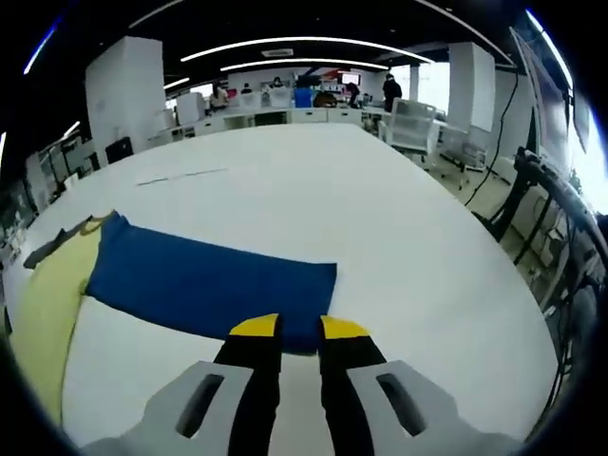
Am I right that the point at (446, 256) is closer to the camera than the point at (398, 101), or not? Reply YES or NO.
YES
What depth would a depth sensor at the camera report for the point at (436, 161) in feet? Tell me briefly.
The point at (436, 161) has a depth from the camera of 8.8ft.
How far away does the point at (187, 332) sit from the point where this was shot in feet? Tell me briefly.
In camera coordinates, the point at (187, 332) has a depth of 0.4ft.
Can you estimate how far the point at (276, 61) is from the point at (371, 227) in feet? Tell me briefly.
The real-world distance between the point at (371, 227) and the point at (276, 61) is approximately 21.8ft.
